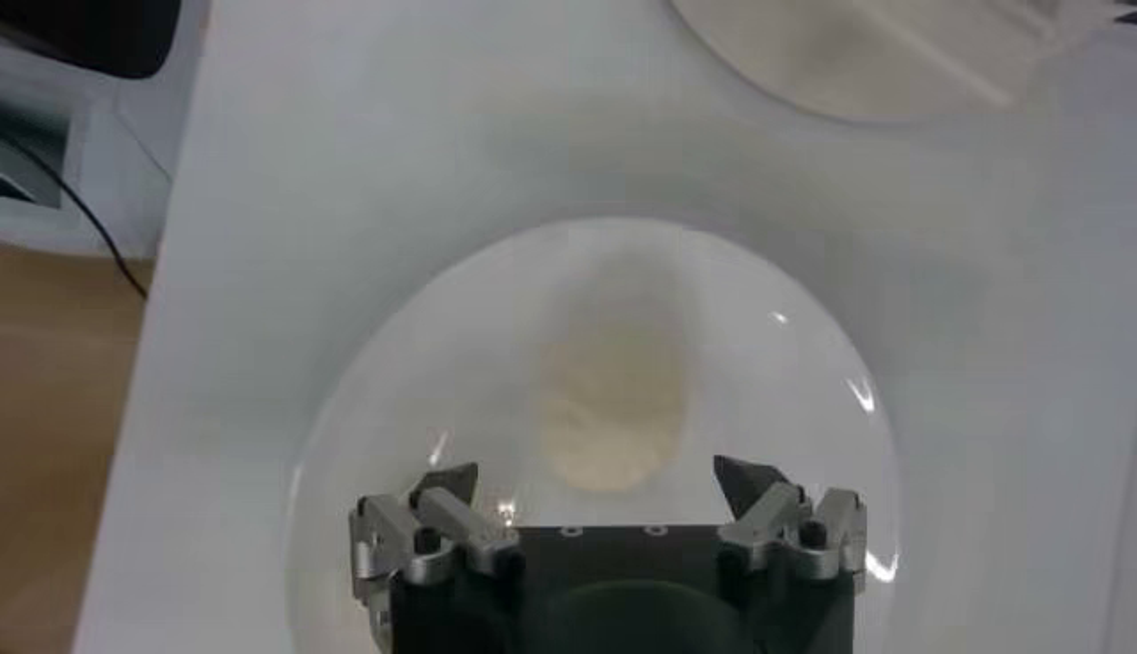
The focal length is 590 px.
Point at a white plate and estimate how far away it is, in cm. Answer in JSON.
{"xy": [739, 365], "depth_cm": 30.7}
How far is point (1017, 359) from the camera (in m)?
0.36
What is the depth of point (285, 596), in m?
0.26
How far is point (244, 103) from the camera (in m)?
0.26
